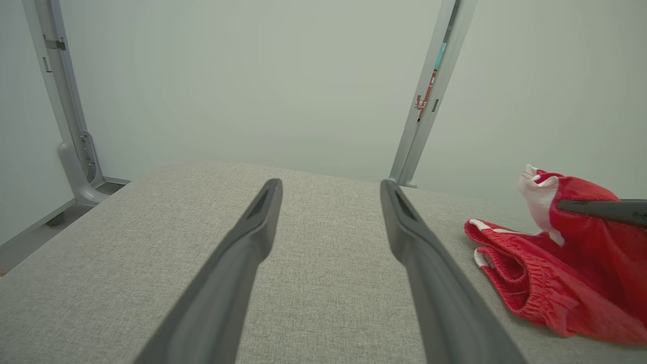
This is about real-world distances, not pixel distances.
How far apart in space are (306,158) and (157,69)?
1.613 feet

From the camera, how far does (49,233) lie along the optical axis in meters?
0.716

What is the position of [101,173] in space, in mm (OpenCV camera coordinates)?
(-784, -1, 847)

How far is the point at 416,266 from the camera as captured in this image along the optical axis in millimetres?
72

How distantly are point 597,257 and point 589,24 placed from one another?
2.266ft

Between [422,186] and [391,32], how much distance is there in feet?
1.530

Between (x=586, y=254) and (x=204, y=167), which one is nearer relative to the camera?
(x=586, y=254)

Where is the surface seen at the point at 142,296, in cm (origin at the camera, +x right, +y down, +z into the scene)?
(-16.2, 11.0, 21.4)

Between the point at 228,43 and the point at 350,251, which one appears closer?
the point at 350,251

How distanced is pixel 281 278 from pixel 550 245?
298 mm

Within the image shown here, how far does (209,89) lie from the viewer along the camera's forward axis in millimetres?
700

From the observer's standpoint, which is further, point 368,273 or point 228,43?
point 228,43

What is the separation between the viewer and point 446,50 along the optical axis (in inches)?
24.71

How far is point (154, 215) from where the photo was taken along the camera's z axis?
30.9 centimetres

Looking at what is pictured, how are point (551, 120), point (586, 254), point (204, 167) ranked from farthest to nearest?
point (551, 120), point (204, 167), point (586, 254)

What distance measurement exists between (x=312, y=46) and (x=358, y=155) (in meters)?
0.332

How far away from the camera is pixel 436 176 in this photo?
78.8 centimetres

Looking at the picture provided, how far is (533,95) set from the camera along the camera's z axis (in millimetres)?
659

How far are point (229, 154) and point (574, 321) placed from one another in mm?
806

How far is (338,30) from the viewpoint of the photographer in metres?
0.617

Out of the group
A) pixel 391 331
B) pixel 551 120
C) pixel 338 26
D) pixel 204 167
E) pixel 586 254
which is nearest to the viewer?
pixel 391 331

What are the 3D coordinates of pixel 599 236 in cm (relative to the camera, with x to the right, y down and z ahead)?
(27.1, 6.3, 22.8)

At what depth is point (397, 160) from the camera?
30.24 inches
